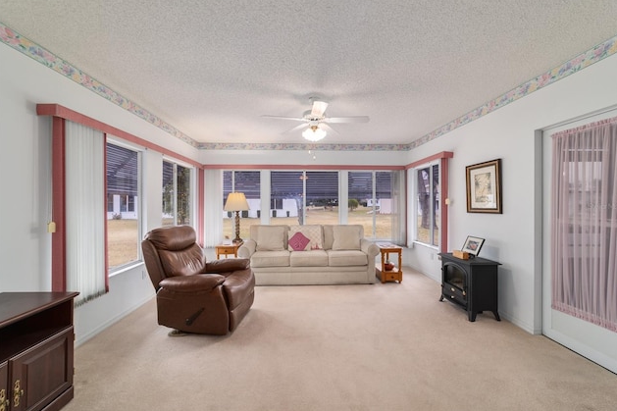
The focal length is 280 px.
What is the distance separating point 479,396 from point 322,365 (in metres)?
1.10

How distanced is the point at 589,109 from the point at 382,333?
264 centimetres

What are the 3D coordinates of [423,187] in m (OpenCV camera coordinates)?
(2.24, -0.34, 5.47)

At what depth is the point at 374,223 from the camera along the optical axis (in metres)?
6.05

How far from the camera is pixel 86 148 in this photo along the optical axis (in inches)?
104

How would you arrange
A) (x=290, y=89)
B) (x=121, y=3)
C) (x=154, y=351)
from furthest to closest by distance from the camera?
(x=290, y=89) → (x=154, y=351) → (x=121, y=3)

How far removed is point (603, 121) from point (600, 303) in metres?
1.47

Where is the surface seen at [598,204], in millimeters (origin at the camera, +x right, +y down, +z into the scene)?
(2355, -7, 2267)

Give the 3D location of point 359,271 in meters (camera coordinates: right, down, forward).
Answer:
(0.83, 1.07, 4.56)

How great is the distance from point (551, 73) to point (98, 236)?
15.1ft

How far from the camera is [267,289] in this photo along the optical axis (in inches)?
169

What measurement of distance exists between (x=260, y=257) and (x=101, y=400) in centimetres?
279

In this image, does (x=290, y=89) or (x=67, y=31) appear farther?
(x=290, y=89)

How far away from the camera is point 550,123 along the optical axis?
2626 millimetres

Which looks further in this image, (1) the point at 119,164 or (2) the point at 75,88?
(1) the point at 119,164

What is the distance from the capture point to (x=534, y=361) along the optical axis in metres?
2.31

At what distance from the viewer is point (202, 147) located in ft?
18.8

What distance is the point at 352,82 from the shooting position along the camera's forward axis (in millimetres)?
2857

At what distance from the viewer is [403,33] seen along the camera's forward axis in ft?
6.66

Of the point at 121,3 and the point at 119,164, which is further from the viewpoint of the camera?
the point at 119,164

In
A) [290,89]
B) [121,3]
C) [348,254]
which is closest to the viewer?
[121,3]

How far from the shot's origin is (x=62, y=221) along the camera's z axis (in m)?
2.35

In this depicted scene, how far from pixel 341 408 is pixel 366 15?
255cm
